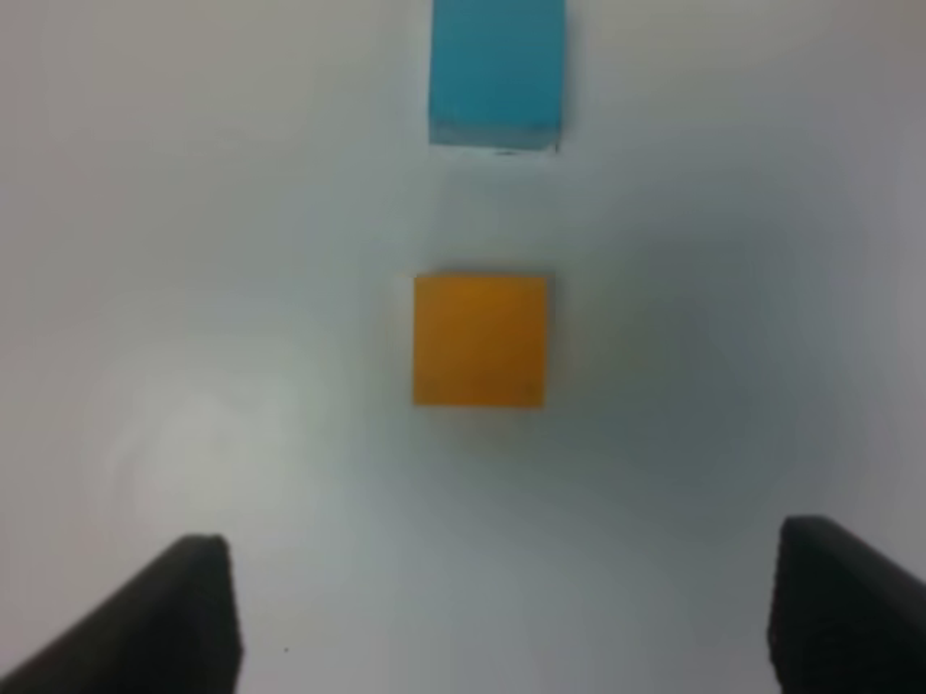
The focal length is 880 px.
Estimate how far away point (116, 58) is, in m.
0.298
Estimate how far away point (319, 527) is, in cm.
29.7
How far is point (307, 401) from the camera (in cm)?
29.8
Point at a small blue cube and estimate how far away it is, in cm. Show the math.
Position in the image: (497, 49)
Opposite edges: (431, 70), (563, 76)
Size in pixels = sqrt((563 - 431)^2 + (76 - 70)^2) = 132 px
Real size: about 4.0 cm
Depth = focal length * real size / size in pixels = 880 * 4.0 / 132 = 26.7 cm
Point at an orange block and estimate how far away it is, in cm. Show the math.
Position in the image: (481, 324)
Opposite edges: (414, 341), (546, 341)
Size in pixels = 546 - 414 = 132 px
Real size: about 4.0 cm
Depth = focal length * real size / size in pixels = 880 * 4.0 / 132 = 26.7 cm
